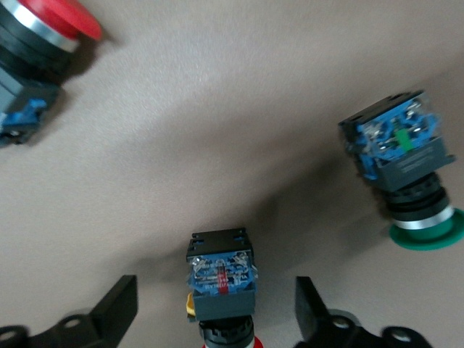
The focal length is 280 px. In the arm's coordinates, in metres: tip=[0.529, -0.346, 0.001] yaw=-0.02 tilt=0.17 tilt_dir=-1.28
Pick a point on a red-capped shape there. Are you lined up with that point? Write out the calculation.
Red-capped shape there: pixel (67, 16)
Spot straight below the gripper: (216, 283)
Error right in the picture ≈ -0.056 m
Error up in the picture ≈ 0.137 m
Picture right, in the arm's axes = (cos(yaw), sin(yaw)) = (cos(-0.02), sin(-0.02)) = (1.000, -0.020)
Picture up, in the arm's axes = (-sin(yaw), cos(yaw)) = (0.020, 1.000)
Move = error right × picture right + error up × picture up = -0.056 × (1.000, -0.020) + 0.137 × (0.020, 1.000) = (-0.053, 0.138) m
New position = tip + move = (0.529, -0.346) + (-0.053, 0.138) = (0.476, -0.208) m
Length of the move = √((-0.053)² + 0.138²) = 0.148 m
Lined up (within 0.02 m)? 0.148 ≥ 0.02, so no
